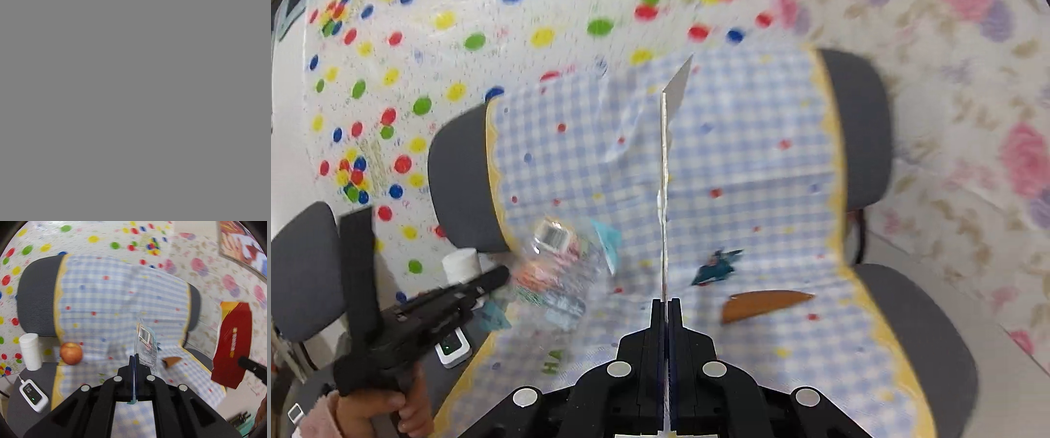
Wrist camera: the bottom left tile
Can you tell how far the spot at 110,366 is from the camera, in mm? ~310 mm.
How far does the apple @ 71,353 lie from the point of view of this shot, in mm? ~269 mm.
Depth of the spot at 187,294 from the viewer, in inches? ~17.5 in.
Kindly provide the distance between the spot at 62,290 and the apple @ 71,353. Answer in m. ~0.193 m.
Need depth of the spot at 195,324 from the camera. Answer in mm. ~517 mm.
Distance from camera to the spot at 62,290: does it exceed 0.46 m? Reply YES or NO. NO.
